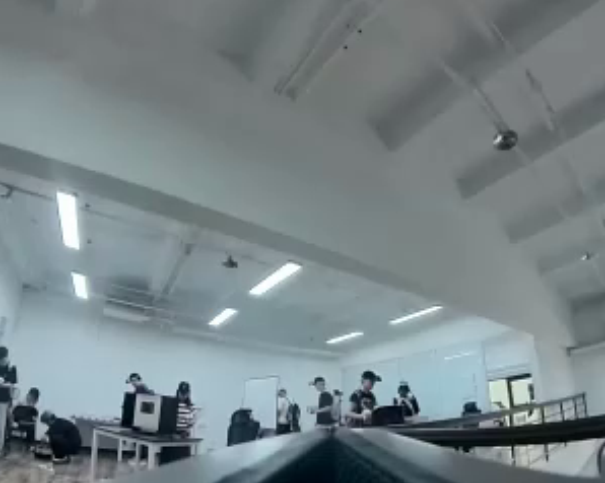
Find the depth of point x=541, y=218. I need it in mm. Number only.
3972
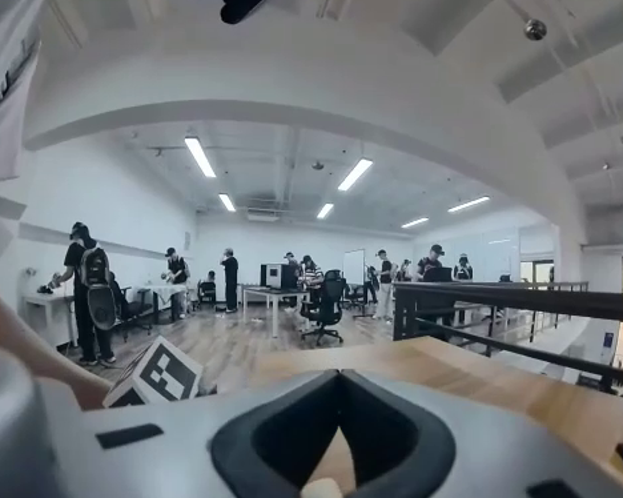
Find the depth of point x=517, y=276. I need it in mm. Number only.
3359
